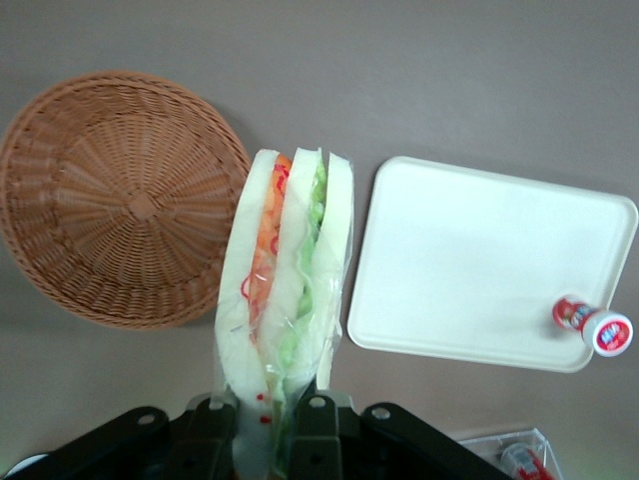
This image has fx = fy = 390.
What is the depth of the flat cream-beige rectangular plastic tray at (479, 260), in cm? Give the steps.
Physical span: about 27.0 cm
Edges: (484, 362), (517, 178)
Apparent span = sqrt((517 - 484)^2 + (362 - 178)^2) = 187 px
Depth = focal length * physical span / apparent span = 390 * 27.0 / 187 = 56.3 cm
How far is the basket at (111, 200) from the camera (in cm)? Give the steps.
Physical span: about 28.9 cm
Edges: (85, 318), (145, 74)
Apparent span = sqrt((145 - 85)^2 + (318 - 74)^2) = 251 px
Depth = focal length * physical span / apparent span = 390 * 28.9 / 251 = 44.9 cm
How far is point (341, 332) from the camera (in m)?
0.549
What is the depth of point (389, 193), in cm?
50.7
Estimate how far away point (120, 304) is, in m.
0.478
